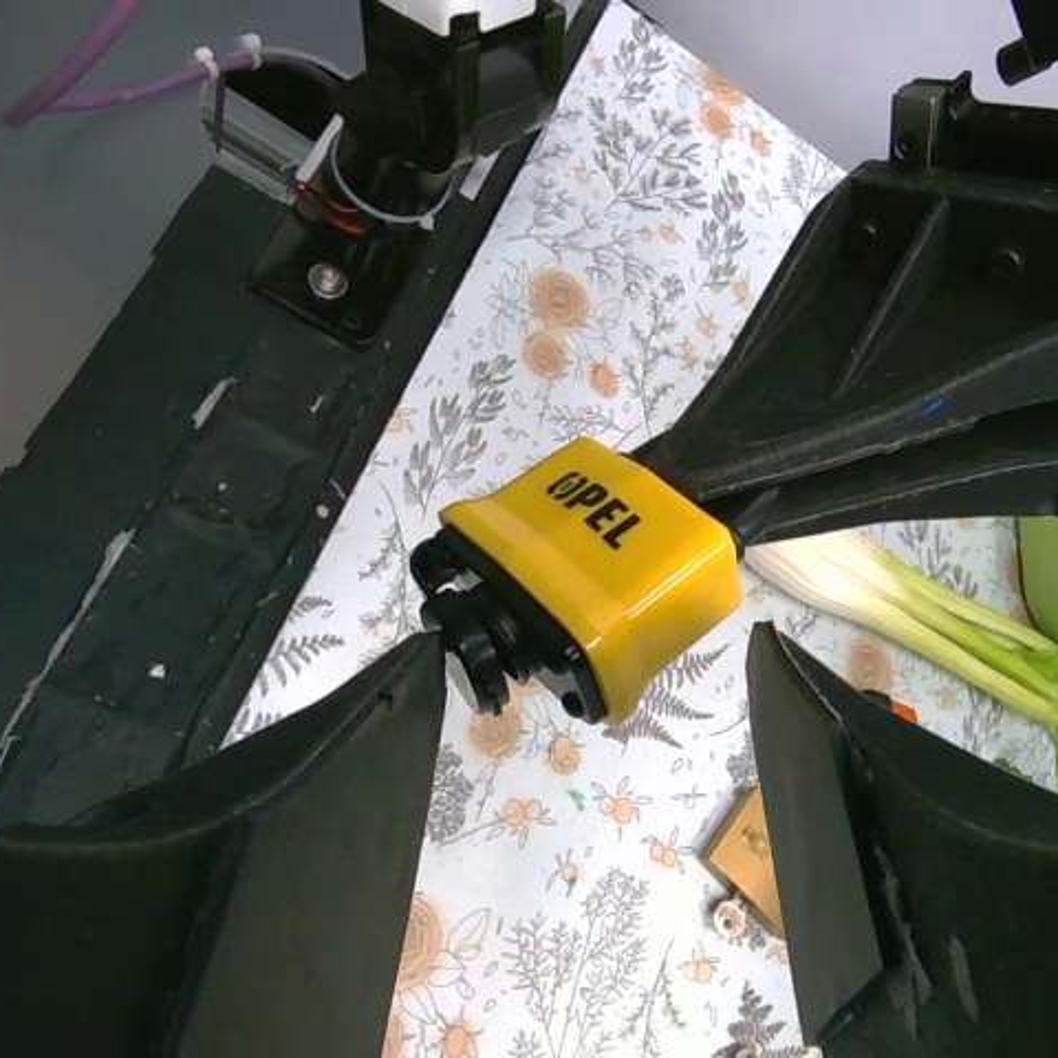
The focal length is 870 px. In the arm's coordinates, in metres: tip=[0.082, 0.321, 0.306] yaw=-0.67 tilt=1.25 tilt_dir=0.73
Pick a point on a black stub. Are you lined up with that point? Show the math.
Black stub: pixel (479, 635)
Going straight down, the gripper lands at: (596, 650)
Error right in the image ≈ -0.020 m
Error up in the image ≈ 0.001 m
Image right, in the arm's axes = (cos(yaw), sin(yaw)) = (cos(-0.67), sin(-0.67)) = (0.784, -0.621)
Image up, in the arm's axes = (-sin(yaw), cos(yaw)) = (0.621, 0.784)
Move = error right · image right + error up · image up = -0.020 · (0.784, -0.621) + 0.001 · (0.621, 0.784) = (-0.015, 0.013) m
Target = tip + move = (0.082, 0.321) + (-0.015, 0.013) = (0.067, 0.334) m
Distance to move = √((-0.015)² + 0.013²) = 0.01985 m
Lined up (within 0.02 m)? 0.01985 < 0.02, so yes
